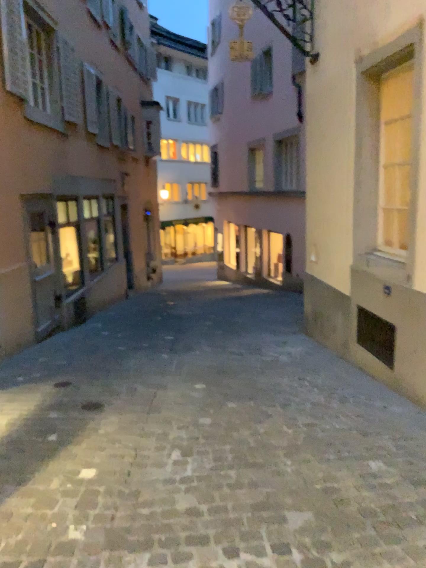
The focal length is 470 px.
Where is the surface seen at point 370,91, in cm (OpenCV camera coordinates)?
(151, -179, 452)

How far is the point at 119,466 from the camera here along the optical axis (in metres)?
2.80

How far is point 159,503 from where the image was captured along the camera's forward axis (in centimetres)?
239

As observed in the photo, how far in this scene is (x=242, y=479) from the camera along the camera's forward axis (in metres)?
2.61

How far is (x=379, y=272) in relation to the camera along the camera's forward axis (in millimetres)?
4129

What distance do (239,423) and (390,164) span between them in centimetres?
274

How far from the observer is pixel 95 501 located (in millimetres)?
2416

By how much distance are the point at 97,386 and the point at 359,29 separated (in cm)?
415

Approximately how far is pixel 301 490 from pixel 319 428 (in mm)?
837

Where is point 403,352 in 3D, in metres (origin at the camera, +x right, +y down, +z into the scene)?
(1.51, 0.59, 3.73)

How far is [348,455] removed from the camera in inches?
111

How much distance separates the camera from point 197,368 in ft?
16.4

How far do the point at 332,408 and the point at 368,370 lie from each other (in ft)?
3.29

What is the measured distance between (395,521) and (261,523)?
23.8 inches

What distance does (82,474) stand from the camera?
106 inches

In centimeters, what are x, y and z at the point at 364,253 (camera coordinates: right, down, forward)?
(150, -25, 469)

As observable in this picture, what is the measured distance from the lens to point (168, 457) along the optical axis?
9.54ft

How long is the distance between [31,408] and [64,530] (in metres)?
1.85
